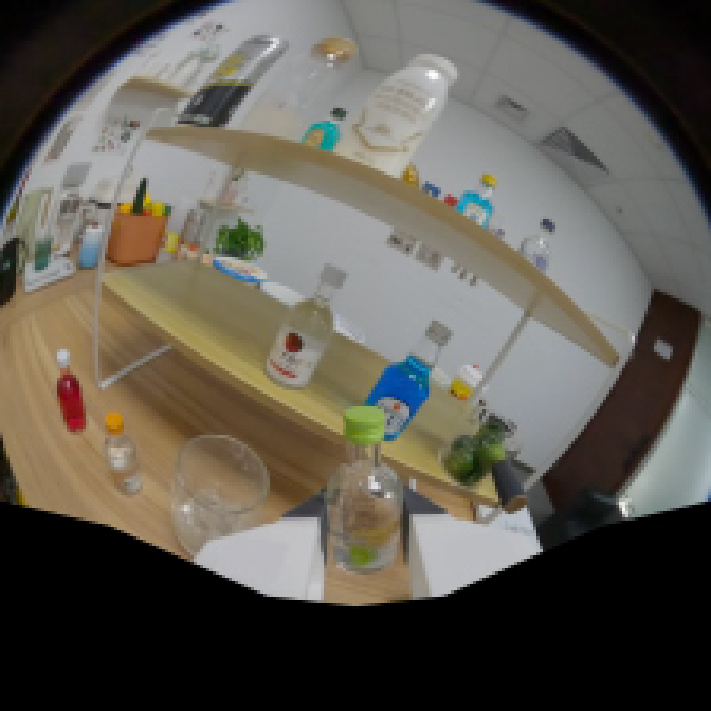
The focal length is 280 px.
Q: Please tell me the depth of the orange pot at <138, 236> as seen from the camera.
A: 50.6cm
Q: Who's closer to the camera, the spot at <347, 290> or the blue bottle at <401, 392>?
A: The blue bottle at <401, 392>
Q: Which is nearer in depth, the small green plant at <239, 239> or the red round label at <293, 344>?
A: The red round label
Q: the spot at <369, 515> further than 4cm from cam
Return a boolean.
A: True
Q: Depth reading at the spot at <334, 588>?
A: 21.2cm
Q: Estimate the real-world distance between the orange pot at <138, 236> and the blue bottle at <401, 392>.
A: 77.0cm
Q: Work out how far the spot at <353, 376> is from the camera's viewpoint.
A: 29.3cm
